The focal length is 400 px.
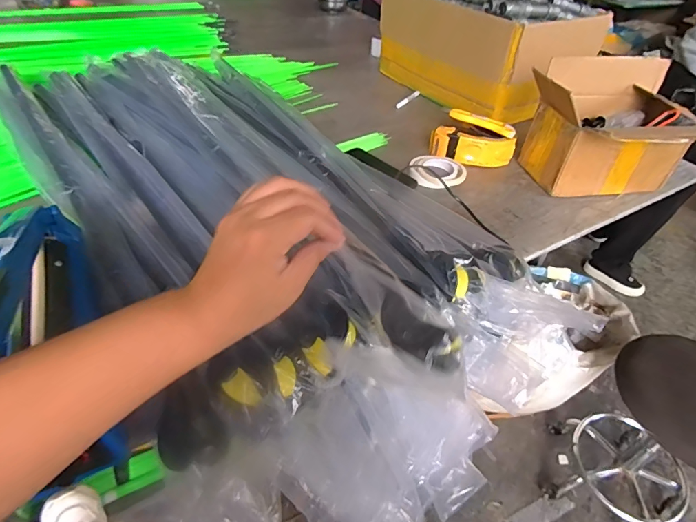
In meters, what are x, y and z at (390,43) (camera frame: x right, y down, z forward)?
(0.121, -0.598, 1.098)

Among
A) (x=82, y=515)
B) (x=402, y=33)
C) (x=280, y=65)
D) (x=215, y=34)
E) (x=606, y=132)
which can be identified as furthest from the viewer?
(x=215, y=34)

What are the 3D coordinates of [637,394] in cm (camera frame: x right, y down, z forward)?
(59.0, 27.1, 76.7)

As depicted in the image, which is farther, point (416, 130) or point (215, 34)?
point (215, 34)

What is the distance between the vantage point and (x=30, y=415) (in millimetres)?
228

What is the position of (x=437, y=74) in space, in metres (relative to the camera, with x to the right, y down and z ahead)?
(0.232, -0.476, 1.011)

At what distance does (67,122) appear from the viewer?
775 mm

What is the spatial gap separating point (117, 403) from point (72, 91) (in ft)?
2.609

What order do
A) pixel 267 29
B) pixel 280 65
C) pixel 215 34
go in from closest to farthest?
pixel 280 65 → pixel 215 34 → pixel 267 29

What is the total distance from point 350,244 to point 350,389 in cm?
14.0

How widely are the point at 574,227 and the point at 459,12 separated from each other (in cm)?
58.2

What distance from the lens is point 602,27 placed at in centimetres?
89.8

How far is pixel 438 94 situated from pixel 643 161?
1.713ft

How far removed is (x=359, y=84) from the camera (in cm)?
113.5

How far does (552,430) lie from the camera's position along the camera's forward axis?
1132 mm

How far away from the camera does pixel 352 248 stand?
30.4 cm

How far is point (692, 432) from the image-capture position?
2.294 ft

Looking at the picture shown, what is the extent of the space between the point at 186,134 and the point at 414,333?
0.576 metres

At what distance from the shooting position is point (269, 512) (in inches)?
15.10

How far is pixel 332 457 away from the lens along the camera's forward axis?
1.132 feet

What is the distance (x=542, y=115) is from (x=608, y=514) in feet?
3.301

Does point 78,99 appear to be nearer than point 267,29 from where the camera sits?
Yes
